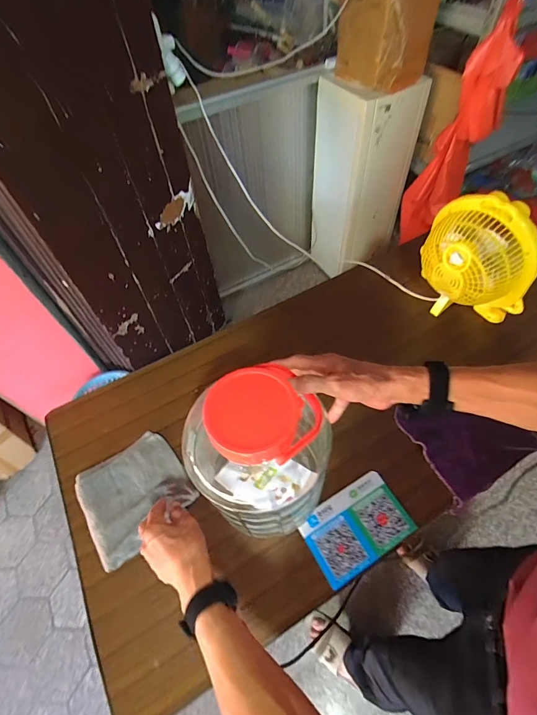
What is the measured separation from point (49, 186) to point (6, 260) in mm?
259

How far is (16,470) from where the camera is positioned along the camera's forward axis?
1.443 meters

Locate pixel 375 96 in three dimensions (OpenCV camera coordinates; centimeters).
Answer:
(37.1, -90.1, 121.2)

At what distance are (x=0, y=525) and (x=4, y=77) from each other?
147.3 centimetres

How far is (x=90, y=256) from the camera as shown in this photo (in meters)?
1.001

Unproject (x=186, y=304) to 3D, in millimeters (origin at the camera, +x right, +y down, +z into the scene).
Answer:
(-332, -216, 1451)

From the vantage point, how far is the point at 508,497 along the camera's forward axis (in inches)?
49.72

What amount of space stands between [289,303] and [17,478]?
4.435ft

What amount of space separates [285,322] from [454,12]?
3.910 feet

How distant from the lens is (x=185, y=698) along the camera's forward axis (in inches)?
20.32

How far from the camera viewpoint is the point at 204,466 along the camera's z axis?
60.2cm

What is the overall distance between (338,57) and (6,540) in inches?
84.03

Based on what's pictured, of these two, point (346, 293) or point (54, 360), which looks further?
point (54, 360)

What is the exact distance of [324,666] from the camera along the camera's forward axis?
1.058 metres

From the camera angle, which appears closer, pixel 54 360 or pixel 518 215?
pixel 518 215

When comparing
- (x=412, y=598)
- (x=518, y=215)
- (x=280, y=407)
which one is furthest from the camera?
(x=412, y=598)

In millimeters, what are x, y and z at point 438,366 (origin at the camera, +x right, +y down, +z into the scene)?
(201, 10, 416)

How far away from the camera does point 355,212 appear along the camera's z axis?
169.8 cm

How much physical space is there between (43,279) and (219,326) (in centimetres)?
79.4

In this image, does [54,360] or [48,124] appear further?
[54,360]

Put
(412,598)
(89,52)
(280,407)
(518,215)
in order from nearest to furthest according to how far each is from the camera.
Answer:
(280,407) < (518,215) < (89,52) < (412,598)

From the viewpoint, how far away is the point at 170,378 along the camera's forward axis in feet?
2.675

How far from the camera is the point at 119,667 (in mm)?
540
